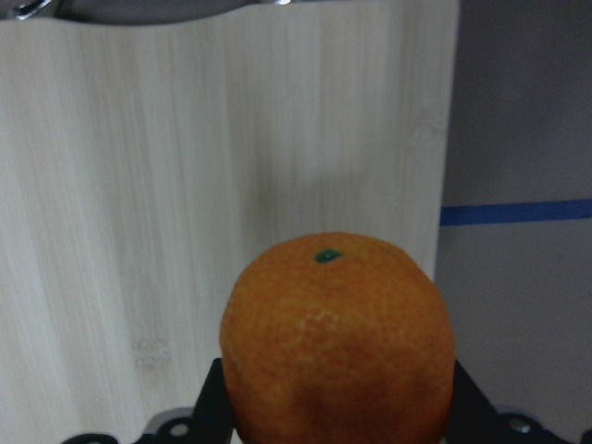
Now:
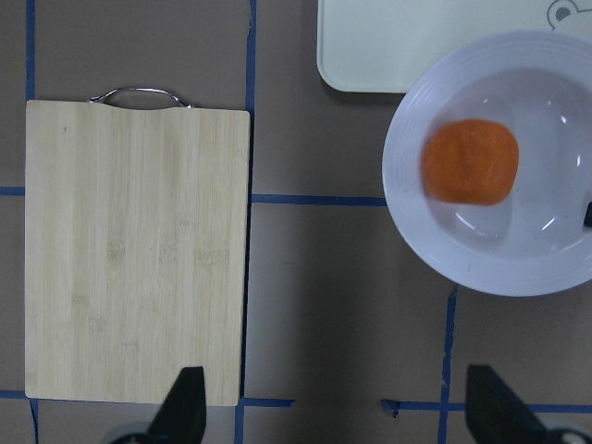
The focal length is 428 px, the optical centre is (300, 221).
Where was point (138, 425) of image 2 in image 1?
out of view
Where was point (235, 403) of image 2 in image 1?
out of view
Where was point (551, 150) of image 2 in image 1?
out of view
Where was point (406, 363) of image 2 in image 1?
out of view
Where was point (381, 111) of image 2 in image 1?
out of view
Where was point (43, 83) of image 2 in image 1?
out of view
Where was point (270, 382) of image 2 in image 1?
out of view
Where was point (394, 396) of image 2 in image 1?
out of view
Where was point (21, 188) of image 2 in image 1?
out of view
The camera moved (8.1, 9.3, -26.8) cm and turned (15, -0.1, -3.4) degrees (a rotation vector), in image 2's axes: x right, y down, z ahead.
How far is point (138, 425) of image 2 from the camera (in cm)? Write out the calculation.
Same point in image 1: out of view, so can't triangulate
Estimated depth ≈ 49.5 cm
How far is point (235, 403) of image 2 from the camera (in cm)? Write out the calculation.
Same point in image 1: out of view, so can't triangulate
Estimated depth ≈ 48.3 cm
